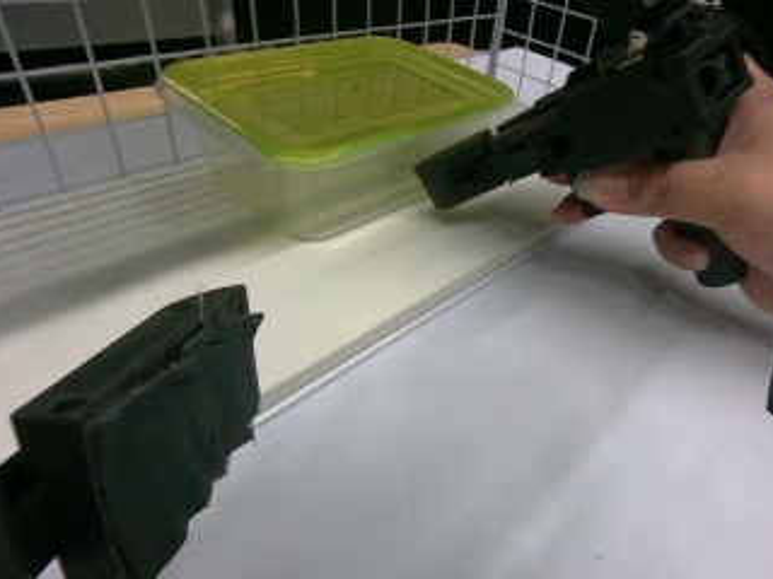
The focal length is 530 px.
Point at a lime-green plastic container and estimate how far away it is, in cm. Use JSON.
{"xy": [320, 117], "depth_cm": 30.2}
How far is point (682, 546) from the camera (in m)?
0.169
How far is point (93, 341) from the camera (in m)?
0.177
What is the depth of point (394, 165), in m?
0.244
